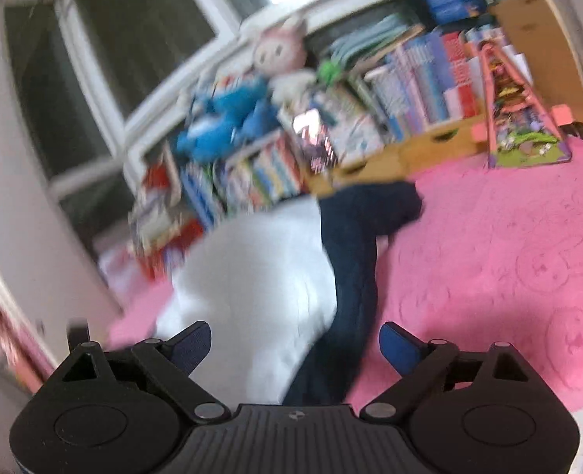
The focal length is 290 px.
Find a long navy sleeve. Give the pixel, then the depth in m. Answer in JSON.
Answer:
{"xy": [352, 268], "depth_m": 0.327}

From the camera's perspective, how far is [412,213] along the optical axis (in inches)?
17.49

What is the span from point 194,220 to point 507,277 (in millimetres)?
824

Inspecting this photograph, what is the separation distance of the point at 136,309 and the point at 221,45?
90.8 centimetres

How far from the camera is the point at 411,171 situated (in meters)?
0.64

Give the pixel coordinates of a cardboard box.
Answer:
[542, 43]

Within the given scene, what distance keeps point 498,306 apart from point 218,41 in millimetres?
983

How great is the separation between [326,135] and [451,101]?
0.33m

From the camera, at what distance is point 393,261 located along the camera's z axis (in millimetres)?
389

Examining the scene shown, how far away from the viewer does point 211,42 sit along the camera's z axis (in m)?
0.79

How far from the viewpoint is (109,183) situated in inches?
41.20

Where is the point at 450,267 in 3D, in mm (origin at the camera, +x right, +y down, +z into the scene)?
(190, 34, 311)

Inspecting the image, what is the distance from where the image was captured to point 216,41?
0.77 meters

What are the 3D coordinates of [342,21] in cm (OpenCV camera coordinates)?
(14.5, -63.5, 67.4)

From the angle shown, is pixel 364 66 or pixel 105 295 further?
pixel 105 295

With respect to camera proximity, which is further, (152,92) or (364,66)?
(152,92)

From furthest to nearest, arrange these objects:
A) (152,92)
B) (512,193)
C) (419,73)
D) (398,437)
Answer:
(152,92), (419,73), (512,193), (398,437)

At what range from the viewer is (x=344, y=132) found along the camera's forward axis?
664mm

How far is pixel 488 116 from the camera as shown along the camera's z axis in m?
0.39

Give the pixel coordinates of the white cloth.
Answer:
(259, 280)
